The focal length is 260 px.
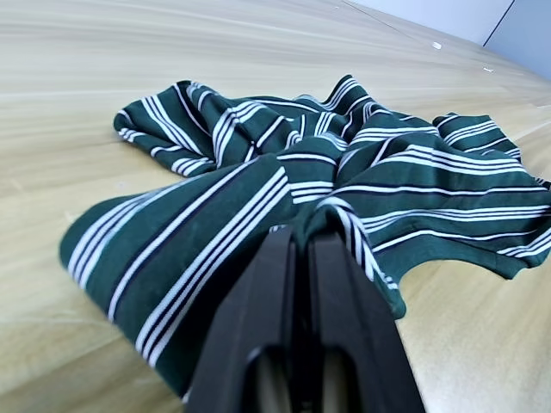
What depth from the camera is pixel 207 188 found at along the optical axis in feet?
0.333

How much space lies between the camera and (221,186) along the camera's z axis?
10.3 centimetres

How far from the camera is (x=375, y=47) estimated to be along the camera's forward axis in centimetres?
48.6

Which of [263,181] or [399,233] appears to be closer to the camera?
[263,181]

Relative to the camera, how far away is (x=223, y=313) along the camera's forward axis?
0.060m

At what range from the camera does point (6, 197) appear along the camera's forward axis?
0.118 metres

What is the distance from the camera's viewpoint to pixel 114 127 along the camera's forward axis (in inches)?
6.35

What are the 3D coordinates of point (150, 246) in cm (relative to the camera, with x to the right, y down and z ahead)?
(-4.5, 0.9, 9.0)

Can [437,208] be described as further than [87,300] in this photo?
Yes

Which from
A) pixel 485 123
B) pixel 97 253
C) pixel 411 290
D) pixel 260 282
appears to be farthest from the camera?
pixel 485 123

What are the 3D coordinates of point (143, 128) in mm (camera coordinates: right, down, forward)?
(-83, -56, 159)

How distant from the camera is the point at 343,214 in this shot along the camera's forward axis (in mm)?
95

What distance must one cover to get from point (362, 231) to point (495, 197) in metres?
0.150

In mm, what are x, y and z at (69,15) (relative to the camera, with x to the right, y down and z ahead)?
(-198, -193, 239)

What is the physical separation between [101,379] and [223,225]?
6.7 cm

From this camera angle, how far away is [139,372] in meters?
0.092

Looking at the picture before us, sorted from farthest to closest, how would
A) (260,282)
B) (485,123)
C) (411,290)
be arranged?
(485,123)
(411,290)
(260,282)

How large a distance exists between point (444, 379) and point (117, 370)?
0.139 metres

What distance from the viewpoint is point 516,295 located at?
17.6cm

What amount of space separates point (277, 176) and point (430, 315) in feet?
0.380

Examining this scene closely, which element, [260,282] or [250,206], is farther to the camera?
[250,206]

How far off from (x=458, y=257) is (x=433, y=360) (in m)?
0.077

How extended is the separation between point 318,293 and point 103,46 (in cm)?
28.1
